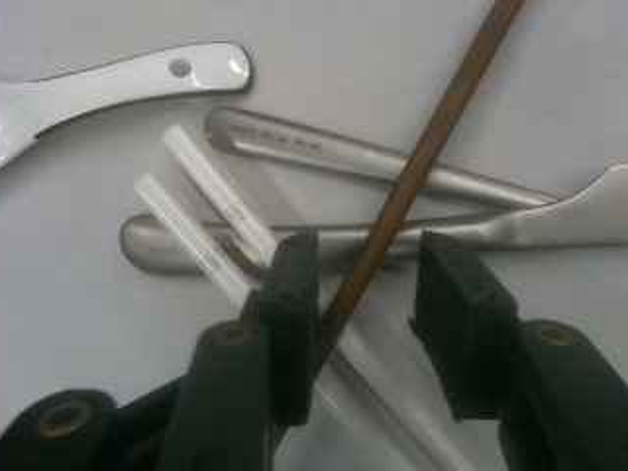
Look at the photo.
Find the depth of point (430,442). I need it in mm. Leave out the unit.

118

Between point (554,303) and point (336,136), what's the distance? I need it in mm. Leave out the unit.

77

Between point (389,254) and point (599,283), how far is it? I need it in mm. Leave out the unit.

58

